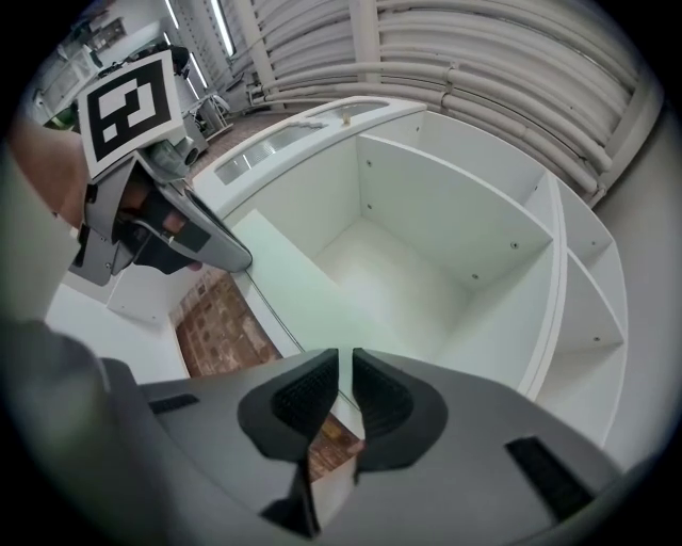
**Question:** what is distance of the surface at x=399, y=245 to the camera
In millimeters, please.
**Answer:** Looks like 424 mm.

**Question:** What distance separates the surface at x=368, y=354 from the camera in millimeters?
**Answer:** Roughly 96 mm from the viewpoint.

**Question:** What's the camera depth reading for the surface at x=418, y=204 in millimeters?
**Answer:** Looks like 297 mm.

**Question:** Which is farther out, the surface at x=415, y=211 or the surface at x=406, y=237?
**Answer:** The more distant is the surface at x=406, y=237.

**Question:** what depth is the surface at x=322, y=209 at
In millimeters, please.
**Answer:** Somewhere near 349 mm.

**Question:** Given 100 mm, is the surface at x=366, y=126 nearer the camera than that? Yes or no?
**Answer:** no

